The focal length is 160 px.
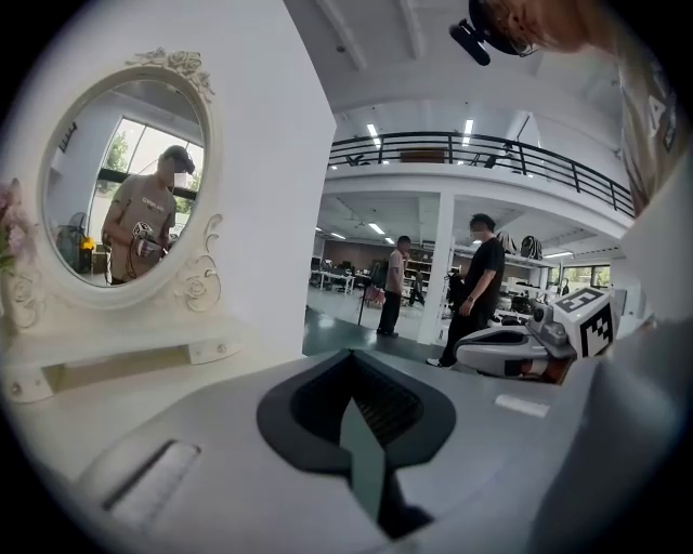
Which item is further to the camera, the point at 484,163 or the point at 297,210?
the point at 484,163

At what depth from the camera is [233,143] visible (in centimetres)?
37.3

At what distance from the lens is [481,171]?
185.0cm

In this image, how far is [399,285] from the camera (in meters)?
2.499

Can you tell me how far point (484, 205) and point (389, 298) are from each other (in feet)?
7.629

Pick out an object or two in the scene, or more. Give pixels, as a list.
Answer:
- long low panel (131,365)

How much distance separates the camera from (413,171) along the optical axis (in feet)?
7.552

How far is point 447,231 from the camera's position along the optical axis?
86.46 inches

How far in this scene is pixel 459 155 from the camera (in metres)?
2.252

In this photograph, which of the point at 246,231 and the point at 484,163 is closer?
the point at 246,231

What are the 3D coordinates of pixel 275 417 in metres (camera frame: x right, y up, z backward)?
(-0.024, -0.048, -0.041)

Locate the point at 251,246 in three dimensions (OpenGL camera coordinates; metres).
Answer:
(-0.361, 0.103, -0.554)

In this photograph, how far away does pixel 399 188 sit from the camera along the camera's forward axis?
2480 mm

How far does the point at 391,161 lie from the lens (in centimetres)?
279.3

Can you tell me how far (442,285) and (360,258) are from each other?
2.647 meters

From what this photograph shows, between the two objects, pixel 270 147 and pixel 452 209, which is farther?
pixel 452 209

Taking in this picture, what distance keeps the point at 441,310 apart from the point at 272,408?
2770 mm

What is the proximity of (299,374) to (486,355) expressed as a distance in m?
0.177
